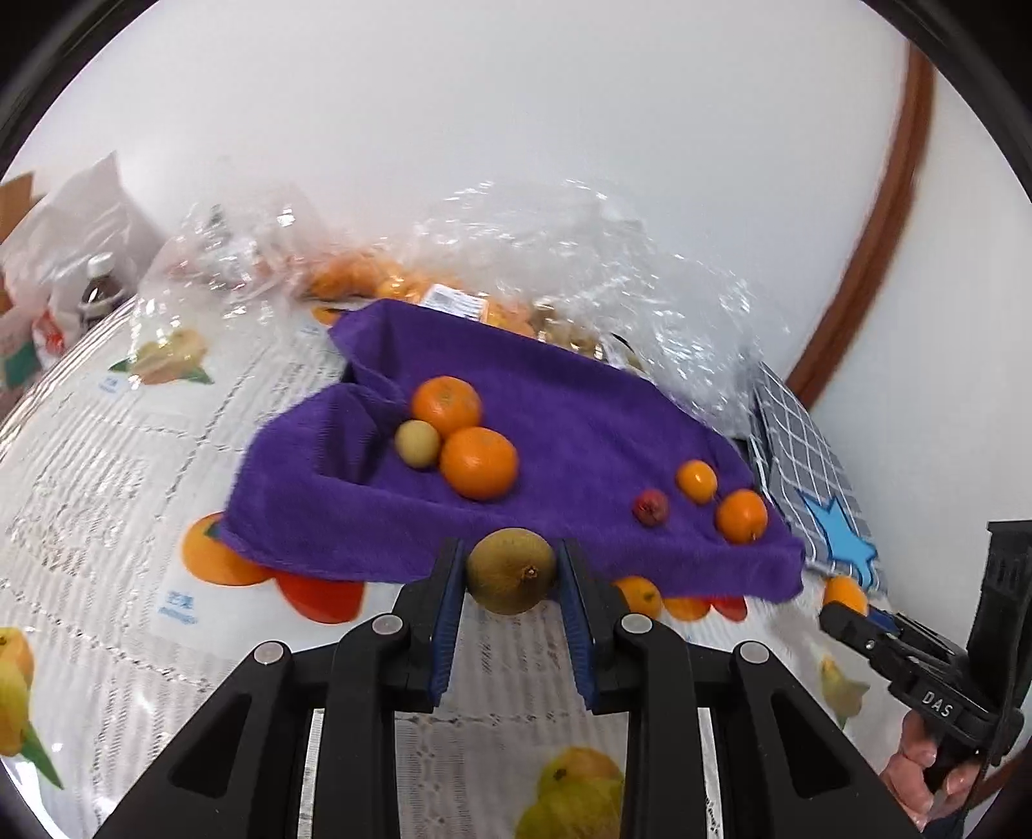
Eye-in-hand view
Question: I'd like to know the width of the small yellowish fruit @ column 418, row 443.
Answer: 2.5 centimeters

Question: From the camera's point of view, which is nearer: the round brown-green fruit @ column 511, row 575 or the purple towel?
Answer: the round brown-green fruit

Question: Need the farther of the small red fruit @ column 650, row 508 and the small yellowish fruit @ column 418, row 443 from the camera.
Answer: the small red fruit

